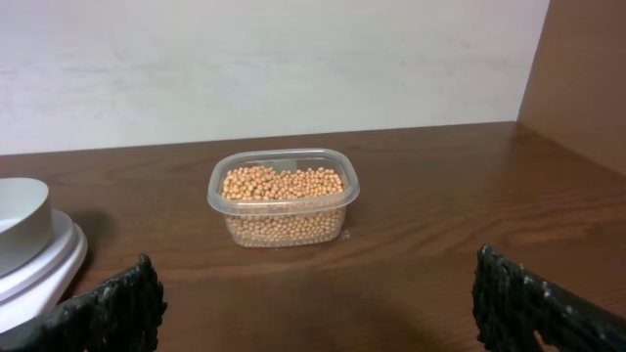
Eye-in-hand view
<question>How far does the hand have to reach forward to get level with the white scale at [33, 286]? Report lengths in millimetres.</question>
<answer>137 mm in the pointing direction.</answer>
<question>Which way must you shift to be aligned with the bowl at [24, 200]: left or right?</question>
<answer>It's left for the bowl at [24, 200].</answer>
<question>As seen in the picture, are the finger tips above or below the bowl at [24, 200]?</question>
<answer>The finger tips appear below the bowl at [24, 200] in the picture.</answer>
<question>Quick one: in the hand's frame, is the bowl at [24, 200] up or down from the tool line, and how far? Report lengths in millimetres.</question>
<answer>For the arm to point straight at the bowl at [24, 200], its up/down shift in the gripper frame is 78 mm down.</answer>
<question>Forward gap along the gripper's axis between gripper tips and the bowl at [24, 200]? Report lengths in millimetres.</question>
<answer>That'd be 190 mm.</answer>
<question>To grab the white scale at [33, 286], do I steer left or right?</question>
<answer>Should be left.</answer>
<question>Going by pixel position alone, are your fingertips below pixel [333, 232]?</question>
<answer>Yes.</answer>
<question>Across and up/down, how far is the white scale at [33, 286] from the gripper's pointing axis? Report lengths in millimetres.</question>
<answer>You'd move 245 mm to the left and 135 mm down.</answer>
